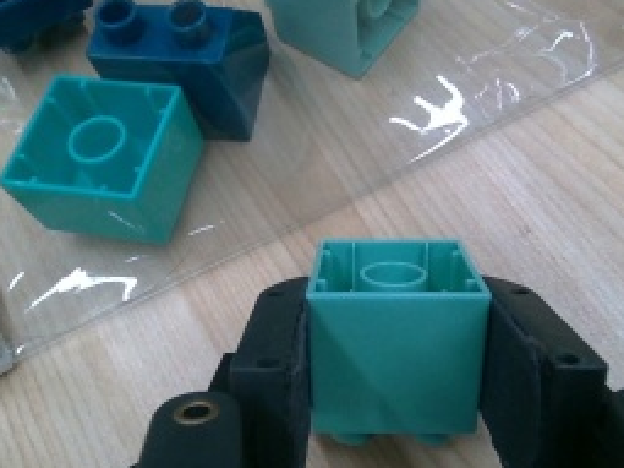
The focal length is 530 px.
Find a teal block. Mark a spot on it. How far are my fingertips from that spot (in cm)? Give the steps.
Where the fingertips would meet: at (388, 313), depth: about 11.2 cm
Teal block: at (392, 344), depth: about 8.4 cm
Ahead = object depth - fingertip depth = 8.4 - 11.2 = -2.8 cm
Right of the fingertips: about -0.2 cm
Down from the fingertips: about 0.3 cm
Total distance = sqrt(ahead^2 + right^2 + down^2) = sqrt((-2.8)^2 + (-0.2)^2 + 0.3^2) = 2.8 cm
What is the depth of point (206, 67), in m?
0.117
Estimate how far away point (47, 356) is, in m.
0.124
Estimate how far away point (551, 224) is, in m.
0.127
